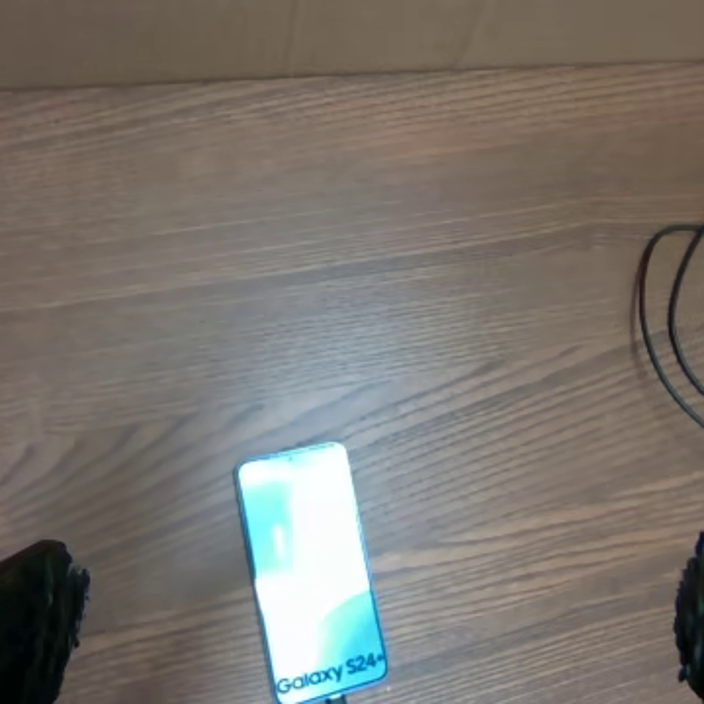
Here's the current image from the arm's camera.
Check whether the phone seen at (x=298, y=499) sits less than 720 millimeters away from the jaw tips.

Yes.

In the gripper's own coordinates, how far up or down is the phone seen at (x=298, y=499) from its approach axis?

Down by 206 millimeters.

